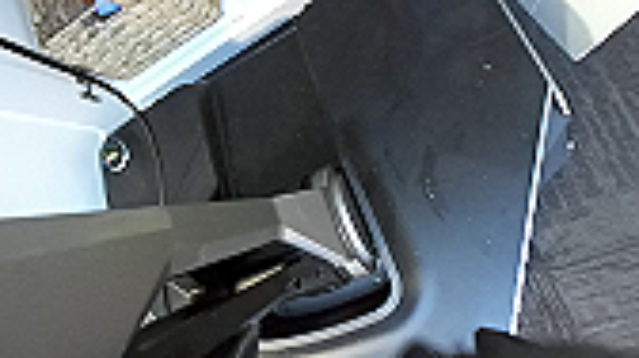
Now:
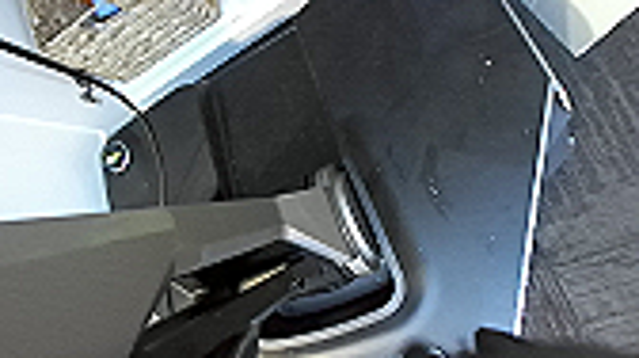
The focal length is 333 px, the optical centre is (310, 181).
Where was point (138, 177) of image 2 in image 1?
[138, 176]
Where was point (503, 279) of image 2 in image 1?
[500, 283]
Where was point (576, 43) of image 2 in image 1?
[575, 47]
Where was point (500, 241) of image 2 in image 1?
[496, 245]
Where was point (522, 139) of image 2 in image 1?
[520, 143]
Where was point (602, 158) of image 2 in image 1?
[599, 161]
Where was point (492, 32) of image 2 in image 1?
[492, 36]
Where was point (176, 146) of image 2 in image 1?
[175, 146]
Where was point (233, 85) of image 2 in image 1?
[233, 85]
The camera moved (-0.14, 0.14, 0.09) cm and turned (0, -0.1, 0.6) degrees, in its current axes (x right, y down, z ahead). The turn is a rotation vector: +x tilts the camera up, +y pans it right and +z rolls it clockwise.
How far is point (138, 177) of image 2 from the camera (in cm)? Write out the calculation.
Same point in image 1: (138, 176)
Lens distortion: small
Corrected for the turn = (138, 176) rotated by (0, 0.1, -0.6) degrees = (139, 178)
Disparity in x = 139 - 138 = 1 px, too small to triangulate
Depth by eye ≈ 54.9 cm
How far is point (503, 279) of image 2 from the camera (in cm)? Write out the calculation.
Same point in image 1: (500, 283)
Lens distortion: small
Corrected for the turn = (500, 283) rotated by (0, 0.1, -0.6) degrees = (502, 281)
Disparity in y = 281 - 279 = 2 px, too small to triangulate
Depth by eye ≈ 33.9 cm
